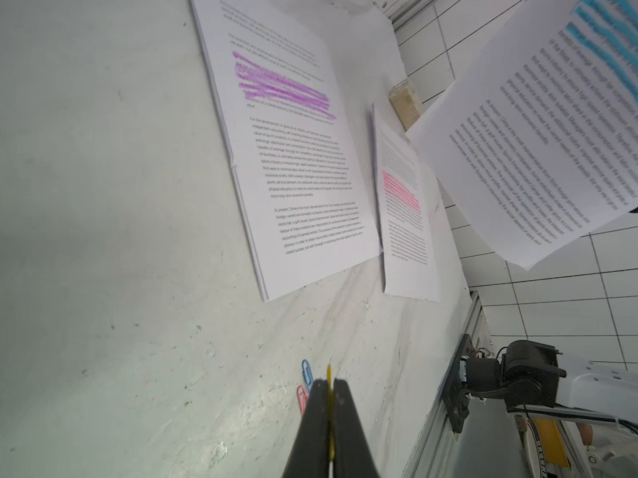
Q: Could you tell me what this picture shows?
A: A gripper reaches over a pale, speckled tabletop with printed pages marked in coloured highlighter and a couple of paperclips, while part of a robot and a tiled floor are visible at the right.
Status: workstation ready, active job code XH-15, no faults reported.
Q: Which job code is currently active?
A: The active job code is XH-15.
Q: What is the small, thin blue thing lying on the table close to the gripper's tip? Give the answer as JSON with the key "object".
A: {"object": "paperclip"}
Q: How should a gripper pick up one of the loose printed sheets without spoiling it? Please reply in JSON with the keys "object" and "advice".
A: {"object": "printed sheet", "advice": "Pinch it gently near an edge, lift slowly and keep it from creasing or tearing."}
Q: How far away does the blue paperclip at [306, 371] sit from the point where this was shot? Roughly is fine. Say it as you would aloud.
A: two hundred thirty-eight millimetres
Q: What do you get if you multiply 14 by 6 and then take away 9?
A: It comes to 75.
